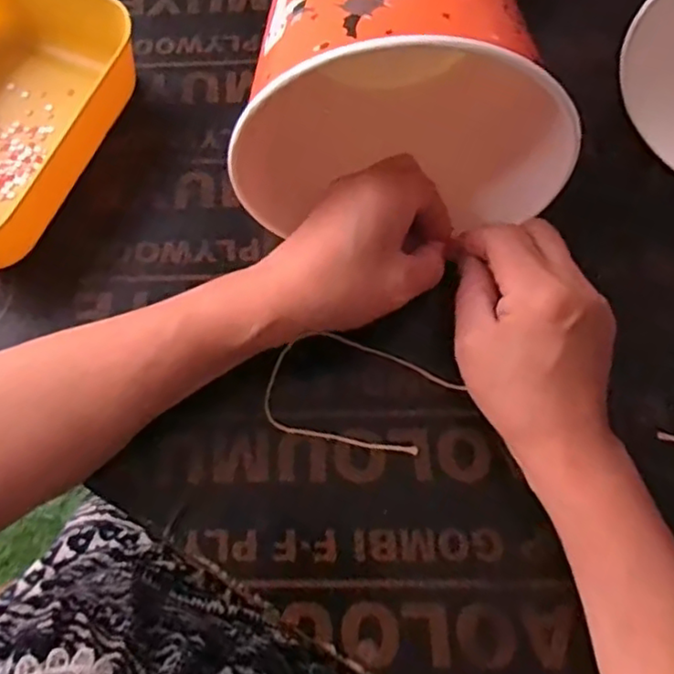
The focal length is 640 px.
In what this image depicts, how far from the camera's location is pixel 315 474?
353 millimetres

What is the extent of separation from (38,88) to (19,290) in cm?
15.7

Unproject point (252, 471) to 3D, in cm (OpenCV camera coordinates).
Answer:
(-4.8, 6.8, 35.2)

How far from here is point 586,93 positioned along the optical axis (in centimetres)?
41.8

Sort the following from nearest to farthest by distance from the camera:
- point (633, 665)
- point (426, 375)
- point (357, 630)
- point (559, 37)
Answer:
point (633, 665) → point (357, 630) → point (426, 375) → point (559, 37)

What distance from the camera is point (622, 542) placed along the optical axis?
0.302 m

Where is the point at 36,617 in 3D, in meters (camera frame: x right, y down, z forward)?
(-0.134, 0.120, 0.288)

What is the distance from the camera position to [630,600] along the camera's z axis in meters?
0.301

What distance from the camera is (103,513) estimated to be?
0.579 metres

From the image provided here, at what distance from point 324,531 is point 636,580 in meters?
0.138

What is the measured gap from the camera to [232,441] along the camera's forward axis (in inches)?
13.97

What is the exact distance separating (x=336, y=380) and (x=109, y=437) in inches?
4.95

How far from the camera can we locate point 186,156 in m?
0.401

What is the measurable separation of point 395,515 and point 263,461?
0.239ft

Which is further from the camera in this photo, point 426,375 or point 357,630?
point 426,375

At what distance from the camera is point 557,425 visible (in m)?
0.313

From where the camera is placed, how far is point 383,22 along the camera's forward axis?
253 mm

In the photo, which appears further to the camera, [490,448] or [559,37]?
[559,37]

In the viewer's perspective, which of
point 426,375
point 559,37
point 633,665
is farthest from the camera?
point 559,37

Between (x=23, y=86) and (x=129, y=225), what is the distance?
0.143 meters

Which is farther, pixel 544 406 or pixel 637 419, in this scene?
pixel 637 419

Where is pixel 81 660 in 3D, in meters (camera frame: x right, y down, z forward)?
(-0.102, 0.124, 0.261)

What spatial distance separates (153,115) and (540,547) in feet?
1.112
